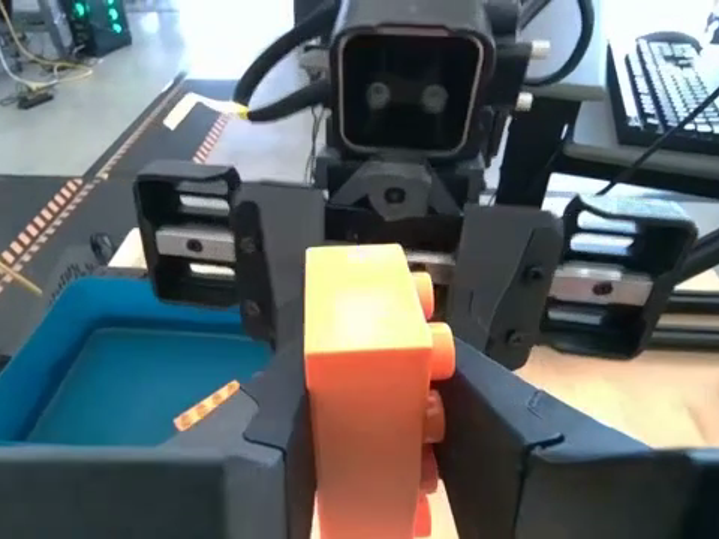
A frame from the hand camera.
<question>Let me know the depth of point [87, 136].
[a] 3.2 feet
[b] 5.4 feet
[c] 9.2 feet
[d] 15.5 feet</question>
<answer>c</answer>
<question>From the camera, how far is point [415, 216]?
[a] 0.6 feet
[b] 0.3 feet</question>
<answer>a</answer>
<question>Range to point [352, 205]?
[a] 0.6 feet
[b] 2.0 feet
[c] 1.1 feet
[d] 3.6 feet</question>
<answer>a</answer>
<question>Please tell me the depth of point [6, 232] as seen from the camera.
[a] 6.8 feet
[b] 14.2 feet</question>
<answer>a</answer>
<question>closer to camera: point [394, 129] or point [78, 21]?
[a] point [78, 21]
[b] point [394, 129]</question>
<answer>b</answer>
<question>camera to point [6, 89] distance pls
[a] 11.0 feet
[b] 5.7 feet</question>
<answer>a</answer>
